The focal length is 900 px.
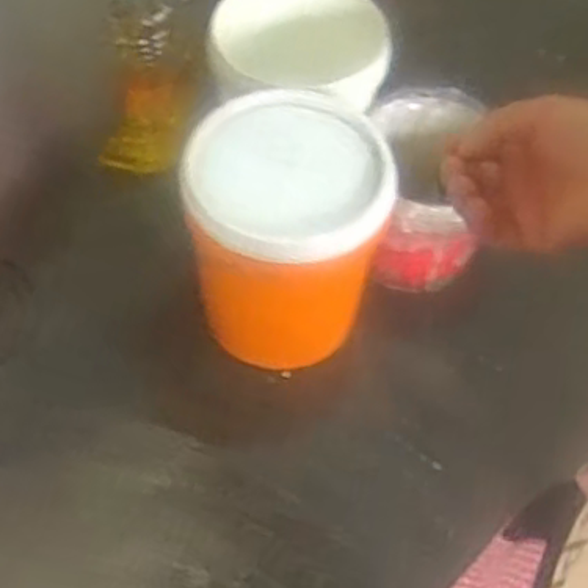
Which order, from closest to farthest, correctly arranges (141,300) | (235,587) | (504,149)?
(504,149) < (235,587) < (141,300)

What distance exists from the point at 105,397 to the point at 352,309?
43.9cm

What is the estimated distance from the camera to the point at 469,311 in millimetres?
1557

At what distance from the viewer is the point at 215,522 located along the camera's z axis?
1.358m

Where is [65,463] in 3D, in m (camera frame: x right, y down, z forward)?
(-0.350, 0.256, 1.393)

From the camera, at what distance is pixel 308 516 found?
1377 mm

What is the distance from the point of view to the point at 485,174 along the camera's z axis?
478 millimetres

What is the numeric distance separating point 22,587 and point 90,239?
0.783m

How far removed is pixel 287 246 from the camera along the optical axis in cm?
123.5

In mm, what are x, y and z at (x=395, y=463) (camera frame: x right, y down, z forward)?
(158, 260, 1419)

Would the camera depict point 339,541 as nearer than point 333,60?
Yes

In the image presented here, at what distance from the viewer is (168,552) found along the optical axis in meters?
1.321

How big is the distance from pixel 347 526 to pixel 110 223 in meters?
0.813

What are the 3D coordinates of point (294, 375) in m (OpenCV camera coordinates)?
(0.000, 0.141, 1.591)

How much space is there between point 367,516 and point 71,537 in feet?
1.425

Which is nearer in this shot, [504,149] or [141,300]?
[504,149]

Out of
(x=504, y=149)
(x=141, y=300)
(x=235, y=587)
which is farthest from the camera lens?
(x=141, y=300)

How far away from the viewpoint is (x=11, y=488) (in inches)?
53.53

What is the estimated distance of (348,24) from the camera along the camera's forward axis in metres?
1.653

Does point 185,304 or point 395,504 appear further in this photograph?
point 185,304

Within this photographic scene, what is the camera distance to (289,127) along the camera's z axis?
52.65 inches

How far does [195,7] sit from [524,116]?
48.16 inches

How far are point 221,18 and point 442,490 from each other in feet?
2.938
